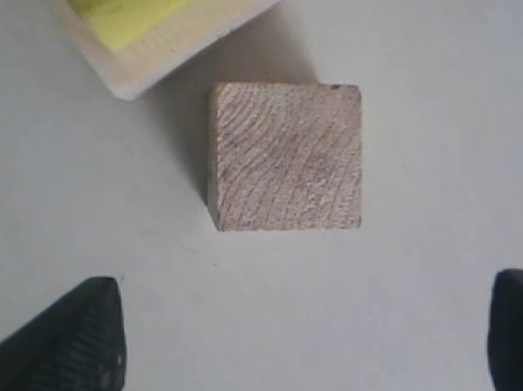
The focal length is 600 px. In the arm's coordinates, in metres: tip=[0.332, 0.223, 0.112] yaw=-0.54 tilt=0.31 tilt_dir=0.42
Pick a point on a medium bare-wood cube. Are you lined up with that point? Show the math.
Medium bare-wood cube: at (286, 142)
Spot straight below the gripper: (254, 226)
Offset right in the image ≈ 0.010 m
Offset up in the image ≈ 0.028 m
Image right, in the arm's axes = (cos(yaw), sin(yaw)) = (cos(-0.54), sin(-0.54)) = (0.858, -0.514)
Image up, in the arm's axes = (-sin(yaw), cos(yaw)) = (0.514, 0.858)
Move = offset right · image right + offset up · image up = 0.010 · (0.858, -0.514) + 0.028 · (0.514, 0.858) = (0.023, 0.019) m
Goal = tip + move = (0.332, 0.223) + (0.023, 0.019) = (0.355, 0.242) m
Length of the move = √(0.023² + 0.019²) = 0.030 m
Lined up (within 0.02 m)? 0.030 ≥ 0.02, so no
